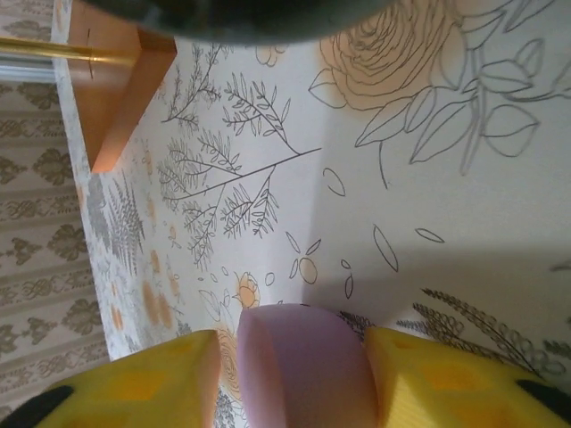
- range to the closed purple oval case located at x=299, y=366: 3.4 in
